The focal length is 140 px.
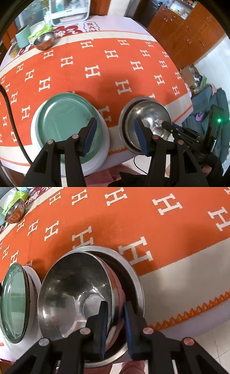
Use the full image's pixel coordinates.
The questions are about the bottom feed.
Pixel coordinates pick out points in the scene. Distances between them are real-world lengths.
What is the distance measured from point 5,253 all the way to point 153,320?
52.1 cm

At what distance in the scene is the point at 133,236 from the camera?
208 millimetres

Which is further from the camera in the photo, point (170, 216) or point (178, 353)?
point (170, 216)

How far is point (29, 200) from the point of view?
43.5cm

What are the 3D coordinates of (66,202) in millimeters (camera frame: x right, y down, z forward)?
(-133, -210, 304)

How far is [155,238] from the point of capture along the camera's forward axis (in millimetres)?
194

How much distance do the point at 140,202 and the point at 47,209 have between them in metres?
0.29

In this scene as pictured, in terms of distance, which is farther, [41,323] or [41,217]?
[41,217]

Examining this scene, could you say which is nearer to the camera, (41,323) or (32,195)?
(41,323)

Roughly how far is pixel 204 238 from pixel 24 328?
1.103 feet

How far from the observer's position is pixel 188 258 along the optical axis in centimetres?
16.9

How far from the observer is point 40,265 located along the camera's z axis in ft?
0.88

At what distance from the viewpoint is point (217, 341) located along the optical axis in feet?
2.08

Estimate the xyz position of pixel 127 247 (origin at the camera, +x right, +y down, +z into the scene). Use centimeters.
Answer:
(1.9, -5.1, 20.6)

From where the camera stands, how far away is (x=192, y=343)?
64mm

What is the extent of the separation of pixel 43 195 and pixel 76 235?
0.33 m

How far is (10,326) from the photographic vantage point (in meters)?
0.23
